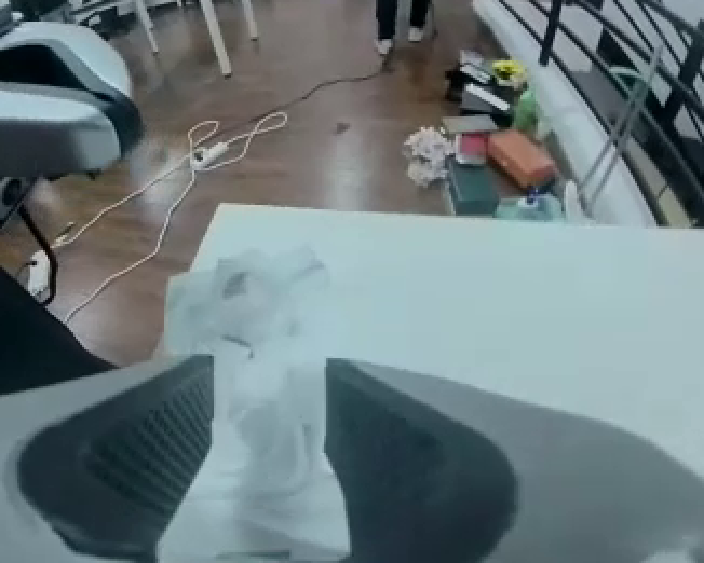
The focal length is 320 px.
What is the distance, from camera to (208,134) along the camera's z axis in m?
1.523

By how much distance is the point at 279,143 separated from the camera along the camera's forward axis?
148.6 centimetres

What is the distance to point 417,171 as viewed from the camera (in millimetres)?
1307

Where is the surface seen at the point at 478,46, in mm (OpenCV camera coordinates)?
(1035, -1657, 2022)

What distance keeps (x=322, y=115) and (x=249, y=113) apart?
435 millimetres

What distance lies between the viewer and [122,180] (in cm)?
137.1

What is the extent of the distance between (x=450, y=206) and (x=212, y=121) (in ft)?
4.447

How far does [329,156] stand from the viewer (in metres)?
1.447

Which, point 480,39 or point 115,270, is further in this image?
point 480,39

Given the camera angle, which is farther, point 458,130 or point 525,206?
point 458,130

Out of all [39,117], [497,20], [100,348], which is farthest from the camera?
[497,20]

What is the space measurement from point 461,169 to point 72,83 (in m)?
1.278

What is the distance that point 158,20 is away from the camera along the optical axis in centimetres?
263.3

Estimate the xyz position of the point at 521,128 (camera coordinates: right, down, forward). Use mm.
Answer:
(871, -701, 1467)

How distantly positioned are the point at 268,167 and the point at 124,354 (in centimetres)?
101.2

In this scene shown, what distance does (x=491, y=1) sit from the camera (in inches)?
88.20

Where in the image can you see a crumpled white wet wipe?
[251,303]

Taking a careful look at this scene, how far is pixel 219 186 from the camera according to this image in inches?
53.35
